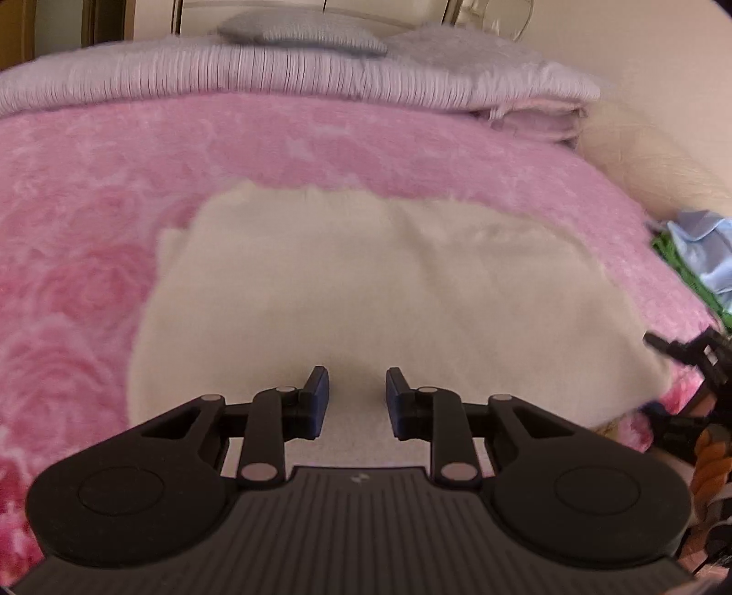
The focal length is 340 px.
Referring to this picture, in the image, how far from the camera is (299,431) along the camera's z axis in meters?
0.10

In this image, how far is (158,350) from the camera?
0.15m

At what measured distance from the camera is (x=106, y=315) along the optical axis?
19.4 cm

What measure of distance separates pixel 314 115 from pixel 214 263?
0.48 m

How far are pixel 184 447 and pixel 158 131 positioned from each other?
0.55m

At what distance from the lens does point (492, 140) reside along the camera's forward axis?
724 millimetres

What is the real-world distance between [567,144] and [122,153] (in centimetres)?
124.3

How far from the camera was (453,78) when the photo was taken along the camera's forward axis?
70.8cm

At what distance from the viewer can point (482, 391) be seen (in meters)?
0.18

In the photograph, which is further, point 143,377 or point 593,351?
point 593,351

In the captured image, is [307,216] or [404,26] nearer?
[307,216]

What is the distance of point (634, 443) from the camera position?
8.18 inches

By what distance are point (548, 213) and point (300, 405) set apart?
555mm

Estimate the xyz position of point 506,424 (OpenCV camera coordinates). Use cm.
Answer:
(3.7, 3.2, 7.6)

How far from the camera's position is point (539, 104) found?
80.4cm

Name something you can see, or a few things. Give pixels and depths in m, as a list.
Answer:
- pink bed (92,192): 0.294 m

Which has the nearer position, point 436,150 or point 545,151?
point 436,150

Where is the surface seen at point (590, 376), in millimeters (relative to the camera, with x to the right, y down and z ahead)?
(172, 59, 208)
